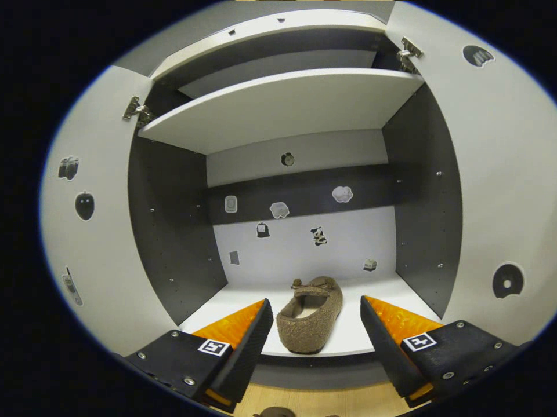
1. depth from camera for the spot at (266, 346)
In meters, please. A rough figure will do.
0.23m
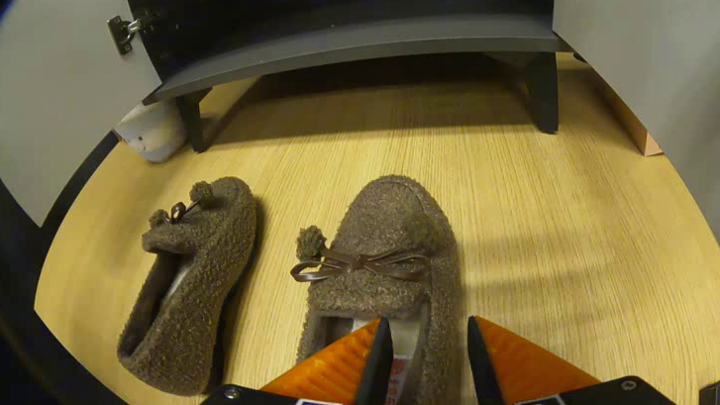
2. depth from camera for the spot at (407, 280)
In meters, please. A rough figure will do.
0.17m
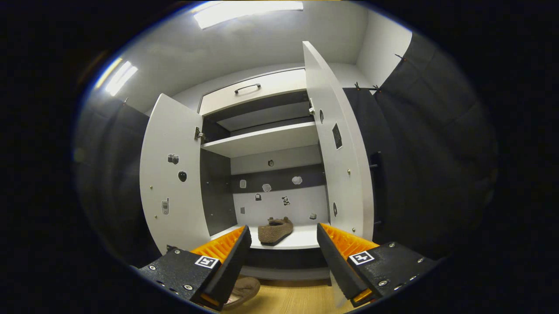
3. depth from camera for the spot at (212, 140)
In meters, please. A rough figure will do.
0.62m
